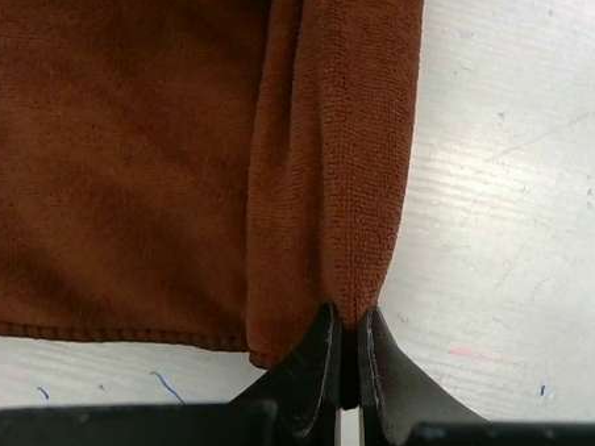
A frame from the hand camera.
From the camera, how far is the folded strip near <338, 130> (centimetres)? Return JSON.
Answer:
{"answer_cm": 13.9}
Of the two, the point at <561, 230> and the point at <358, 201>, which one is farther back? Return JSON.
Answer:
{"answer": "point at <561, 230>"}
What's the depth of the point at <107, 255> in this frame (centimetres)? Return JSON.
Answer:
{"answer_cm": 17.8}
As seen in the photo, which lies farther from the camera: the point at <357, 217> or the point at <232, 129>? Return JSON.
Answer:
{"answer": "point at <232, 129>"}
